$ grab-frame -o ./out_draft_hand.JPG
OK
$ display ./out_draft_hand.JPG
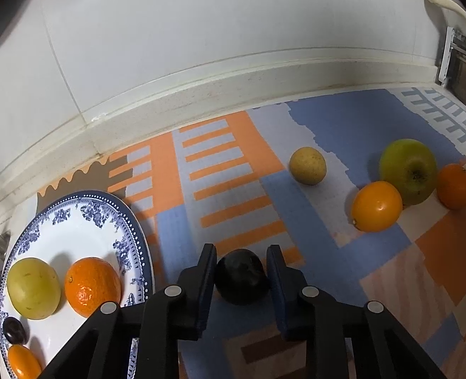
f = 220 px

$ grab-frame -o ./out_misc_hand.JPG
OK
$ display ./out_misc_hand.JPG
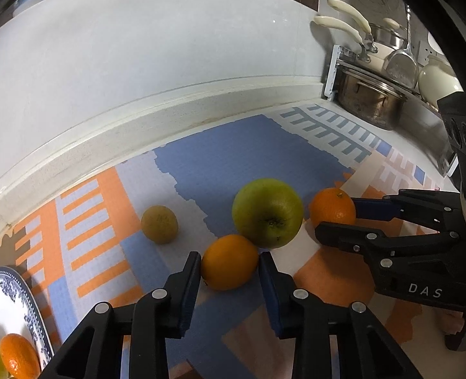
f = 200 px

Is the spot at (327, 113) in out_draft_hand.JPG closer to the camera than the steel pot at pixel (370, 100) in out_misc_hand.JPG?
Yes.

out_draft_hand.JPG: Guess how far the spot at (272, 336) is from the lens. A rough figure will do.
9 centimetres.

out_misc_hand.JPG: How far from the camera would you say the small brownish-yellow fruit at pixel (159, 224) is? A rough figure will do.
13 centimetres.

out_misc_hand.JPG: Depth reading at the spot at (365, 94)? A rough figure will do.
35 centimetres.

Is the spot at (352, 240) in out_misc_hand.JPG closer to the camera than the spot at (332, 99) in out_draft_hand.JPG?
Yes.

